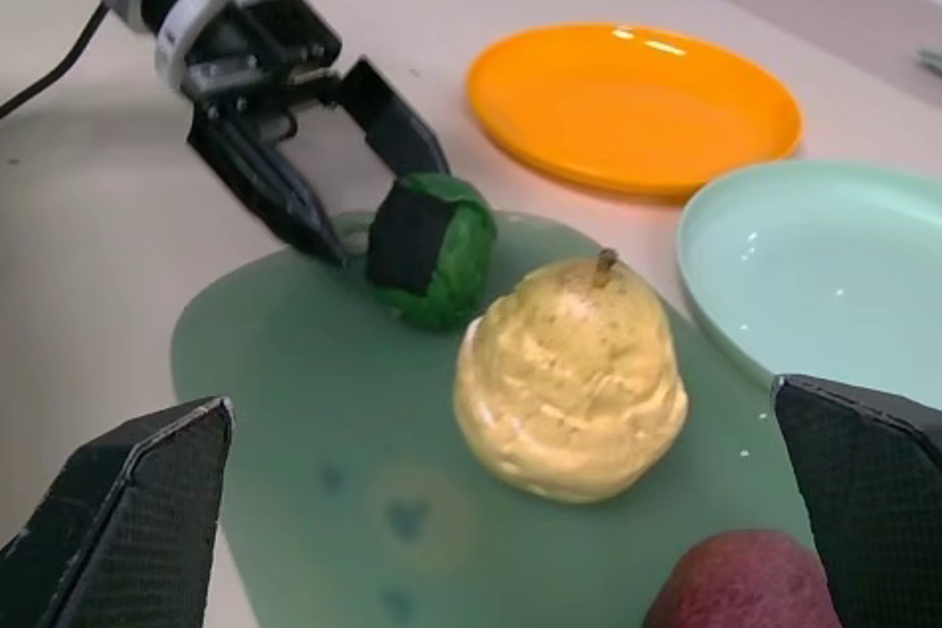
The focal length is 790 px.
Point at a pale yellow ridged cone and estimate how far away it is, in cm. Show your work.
Position in the image: (570, 401)
Edges: (483, 461), (662, 308)
Size in the image = √((662 - 483)² + (461 - 308)²) = 235 px
Actual size ≈ 7.2 cm
Depth = focal length × actual size / size in the image = 790 × 7.2 / 235 = 24.2 cm
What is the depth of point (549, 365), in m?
0.227
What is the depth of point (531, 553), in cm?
25.7
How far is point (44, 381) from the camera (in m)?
0.301
